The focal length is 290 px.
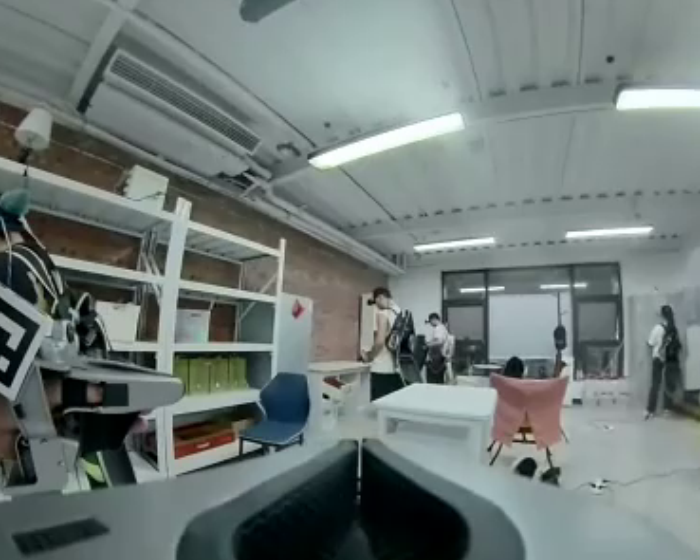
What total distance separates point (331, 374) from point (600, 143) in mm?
3687

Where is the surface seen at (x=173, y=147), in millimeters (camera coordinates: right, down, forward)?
(-1437, -1098, 2032)

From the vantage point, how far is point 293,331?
2.672 meters

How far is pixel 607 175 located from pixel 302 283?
389.3cm

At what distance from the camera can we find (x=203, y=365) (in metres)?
2.063

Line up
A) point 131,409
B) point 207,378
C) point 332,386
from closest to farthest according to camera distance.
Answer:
point 131,409
point 207,378
point 332,386

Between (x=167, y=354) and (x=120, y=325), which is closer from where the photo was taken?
(x=120, y=325)

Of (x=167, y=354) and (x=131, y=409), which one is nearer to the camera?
(x=131, y=409)

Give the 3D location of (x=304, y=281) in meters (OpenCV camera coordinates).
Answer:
(-0.614, 0.023, 3.807)

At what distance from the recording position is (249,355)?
8.225 feet

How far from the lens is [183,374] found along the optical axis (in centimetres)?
191.4

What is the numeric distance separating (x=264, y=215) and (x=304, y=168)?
0.928m

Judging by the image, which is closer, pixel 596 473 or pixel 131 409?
pixel 131 409

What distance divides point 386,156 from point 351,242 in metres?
1.589

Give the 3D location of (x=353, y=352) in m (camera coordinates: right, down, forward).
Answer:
(0.062, 1.236, 4.762)

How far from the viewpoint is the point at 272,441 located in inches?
65.85

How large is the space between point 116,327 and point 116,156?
1529 mm

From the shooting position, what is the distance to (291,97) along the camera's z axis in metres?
1.992

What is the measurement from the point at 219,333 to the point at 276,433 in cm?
123.9

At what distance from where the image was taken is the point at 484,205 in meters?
3.497

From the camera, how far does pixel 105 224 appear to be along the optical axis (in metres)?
1.769

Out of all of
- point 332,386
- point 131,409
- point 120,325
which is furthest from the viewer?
point 332,386

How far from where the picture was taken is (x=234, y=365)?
229.2cm
